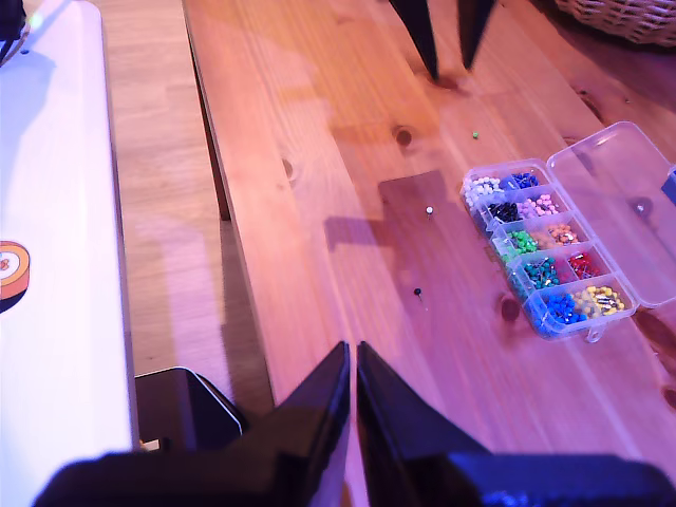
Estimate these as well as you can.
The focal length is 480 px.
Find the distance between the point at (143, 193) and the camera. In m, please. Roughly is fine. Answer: 1.23 m
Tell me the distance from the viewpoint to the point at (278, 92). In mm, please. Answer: 387 mm
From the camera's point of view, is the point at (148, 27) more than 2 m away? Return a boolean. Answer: False
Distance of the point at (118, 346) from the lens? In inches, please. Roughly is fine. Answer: 10 in
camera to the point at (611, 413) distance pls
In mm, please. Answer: 264 mm
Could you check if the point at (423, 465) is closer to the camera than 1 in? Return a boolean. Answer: False
